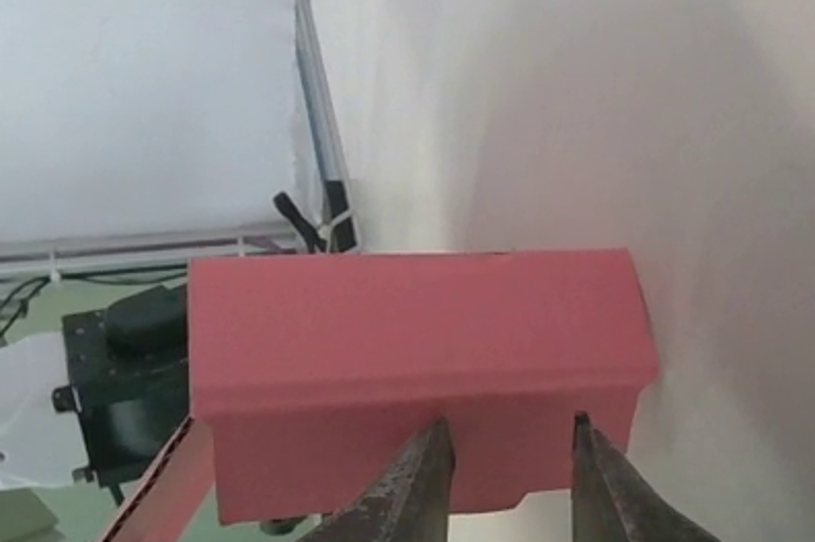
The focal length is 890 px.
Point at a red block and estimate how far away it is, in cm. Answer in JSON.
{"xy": [350, 343], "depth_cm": 14.8}
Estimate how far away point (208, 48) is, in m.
0.672
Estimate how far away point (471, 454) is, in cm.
16.1
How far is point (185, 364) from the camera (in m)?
0.428
